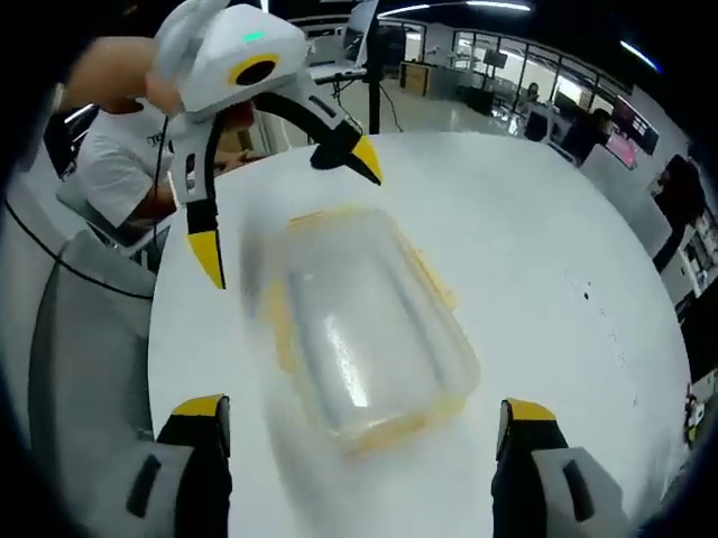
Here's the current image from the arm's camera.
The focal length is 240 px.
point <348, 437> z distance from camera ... 0.170 metres
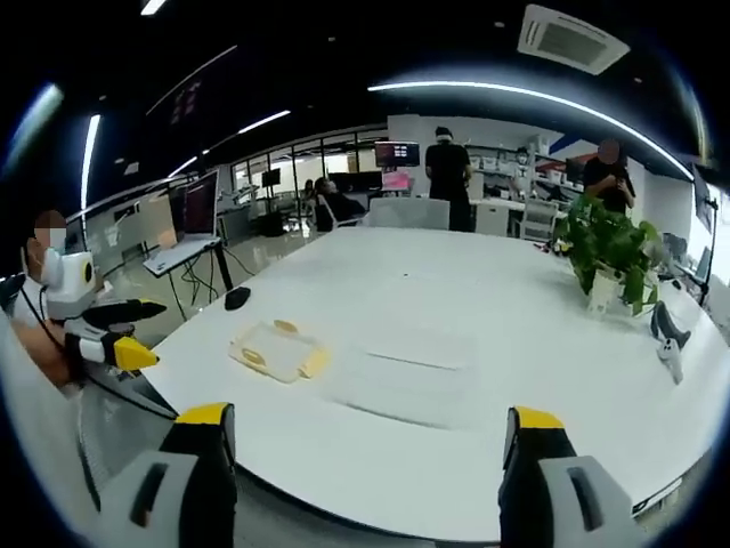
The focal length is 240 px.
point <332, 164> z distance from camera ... 4.810 metres
